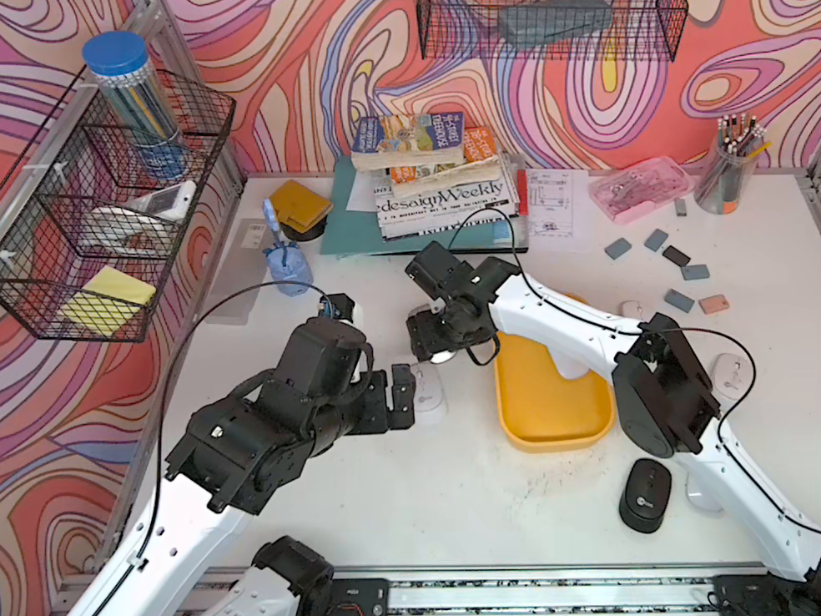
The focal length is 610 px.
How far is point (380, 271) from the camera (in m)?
1.08
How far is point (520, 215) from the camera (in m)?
1.12
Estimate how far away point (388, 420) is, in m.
0.63
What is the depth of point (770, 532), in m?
0.64
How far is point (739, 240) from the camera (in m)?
1.13
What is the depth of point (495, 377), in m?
0.88
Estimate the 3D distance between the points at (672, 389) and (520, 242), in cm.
50.8
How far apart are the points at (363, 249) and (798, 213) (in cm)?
82.4
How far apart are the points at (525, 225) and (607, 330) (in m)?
0.52
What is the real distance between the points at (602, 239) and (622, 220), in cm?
5.4
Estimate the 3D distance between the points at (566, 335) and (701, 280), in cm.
49.5
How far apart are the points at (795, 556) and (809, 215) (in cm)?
69.9
